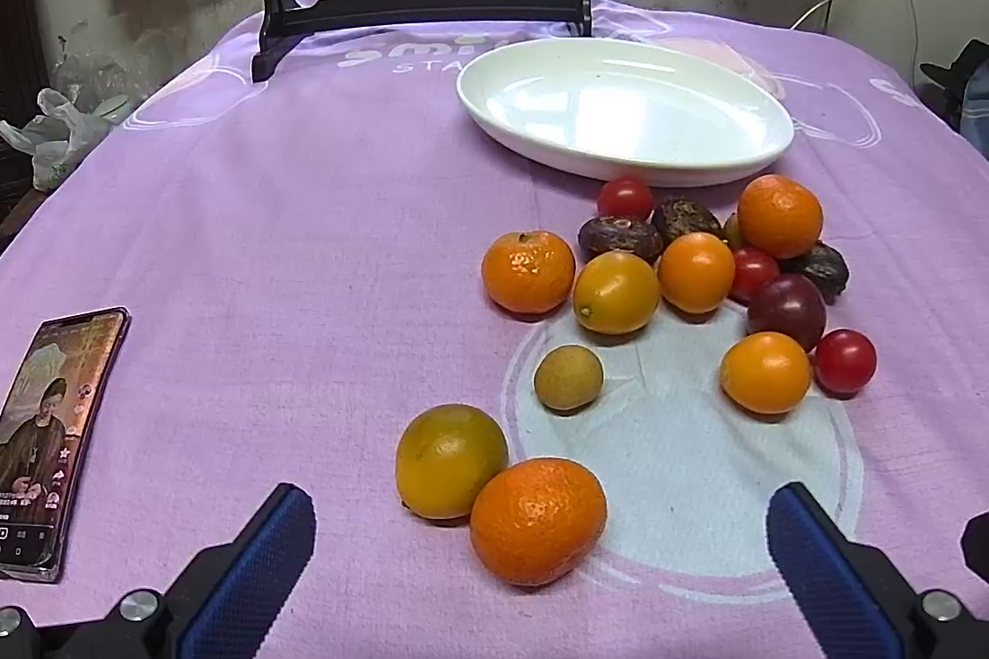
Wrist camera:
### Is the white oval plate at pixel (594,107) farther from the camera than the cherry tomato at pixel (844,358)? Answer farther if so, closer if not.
farther

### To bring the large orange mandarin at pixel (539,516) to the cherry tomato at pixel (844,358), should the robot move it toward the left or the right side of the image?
right

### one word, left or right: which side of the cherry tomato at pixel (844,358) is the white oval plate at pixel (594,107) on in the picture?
left

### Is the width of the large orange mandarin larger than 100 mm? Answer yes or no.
no

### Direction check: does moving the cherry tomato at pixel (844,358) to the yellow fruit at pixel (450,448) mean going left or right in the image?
left

